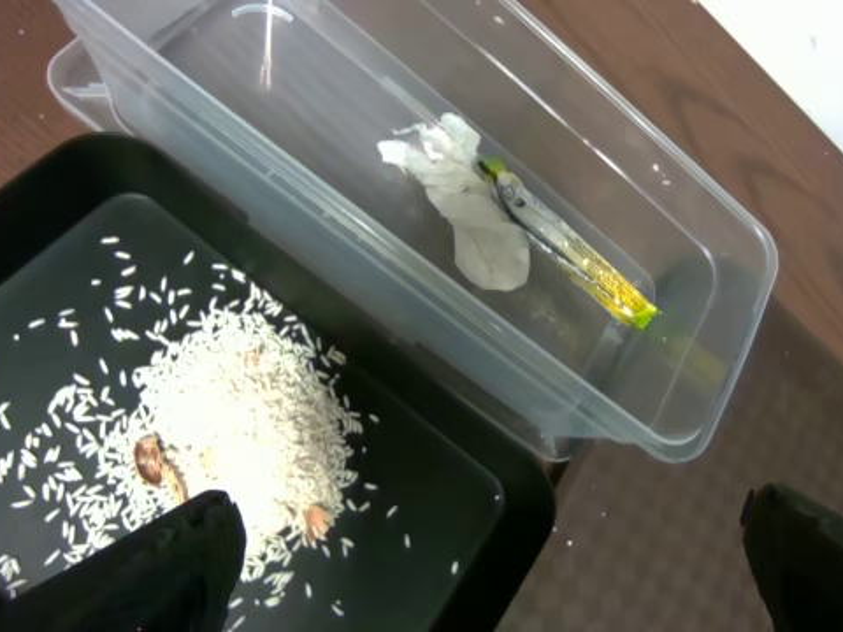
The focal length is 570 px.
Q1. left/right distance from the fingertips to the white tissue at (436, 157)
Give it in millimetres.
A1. left 27 mm

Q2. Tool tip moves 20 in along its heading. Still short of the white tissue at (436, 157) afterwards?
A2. nope

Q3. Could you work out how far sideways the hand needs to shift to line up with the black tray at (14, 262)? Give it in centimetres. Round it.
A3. left 21 cm

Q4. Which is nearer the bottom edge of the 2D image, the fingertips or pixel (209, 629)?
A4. pixel (209, 629)

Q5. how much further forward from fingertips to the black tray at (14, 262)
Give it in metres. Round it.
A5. 0.16 m

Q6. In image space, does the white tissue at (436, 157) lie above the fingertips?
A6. yep

